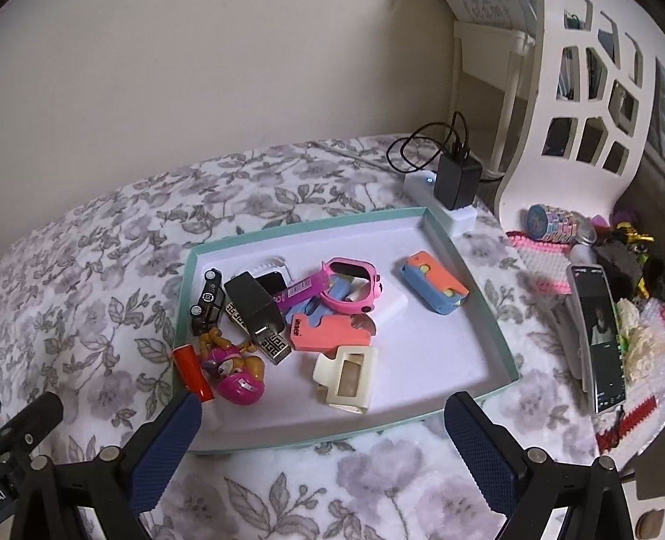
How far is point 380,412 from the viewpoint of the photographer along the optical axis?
0.712 ft

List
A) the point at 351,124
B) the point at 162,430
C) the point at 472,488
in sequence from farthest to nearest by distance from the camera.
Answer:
the point at 351,124 > the point at 472,488 > the point at 162,430

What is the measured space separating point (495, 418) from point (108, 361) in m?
0.413

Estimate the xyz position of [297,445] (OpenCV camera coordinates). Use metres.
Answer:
(-0.026, 0.132, 0.192)

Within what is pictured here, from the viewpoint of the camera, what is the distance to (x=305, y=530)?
15.3cm

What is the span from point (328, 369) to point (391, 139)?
1.630ft

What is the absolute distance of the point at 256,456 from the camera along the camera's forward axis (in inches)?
7.72

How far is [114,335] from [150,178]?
403 millimetres

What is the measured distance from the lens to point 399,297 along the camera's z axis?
0.259 metres

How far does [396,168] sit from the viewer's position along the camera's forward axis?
0.434 meters

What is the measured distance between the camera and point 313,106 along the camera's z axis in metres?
0.537

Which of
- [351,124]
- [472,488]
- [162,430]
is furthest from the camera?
[351,124]

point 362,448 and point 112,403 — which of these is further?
point 112,403

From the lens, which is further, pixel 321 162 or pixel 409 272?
pixel 321 162

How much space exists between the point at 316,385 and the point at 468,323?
161 mm

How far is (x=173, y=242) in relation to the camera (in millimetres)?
376

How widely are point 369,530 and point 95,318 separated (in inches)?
15.91

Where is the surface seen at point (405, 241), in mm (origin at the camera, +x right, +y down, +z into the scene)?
(88, -36, 347)

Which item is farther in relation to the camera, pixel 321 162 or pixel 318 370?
pixel 321 162

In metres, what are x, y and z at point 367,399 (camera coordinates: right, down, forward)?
(0.026, 0.094, 0.197)

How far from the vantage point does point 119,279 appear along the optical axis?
13.33 inches

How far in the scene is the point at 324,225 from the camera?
0.340 m

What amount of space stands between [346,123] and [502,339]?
527 mm
